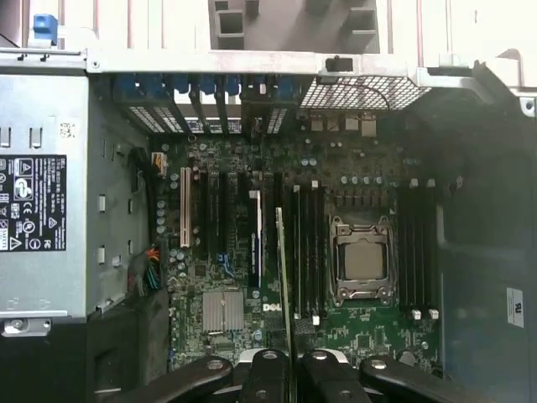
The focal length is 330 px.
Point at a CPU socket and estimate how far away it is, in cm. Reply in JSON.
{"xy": [362, 270], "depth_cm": 37.5}
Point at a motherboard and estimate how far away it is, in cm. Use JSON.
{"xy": [353, 193], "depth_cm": 38.4}
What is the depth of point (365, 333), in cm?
37.9
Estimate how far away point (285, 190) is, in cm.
38.0
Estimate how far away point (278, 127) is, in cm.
34.4
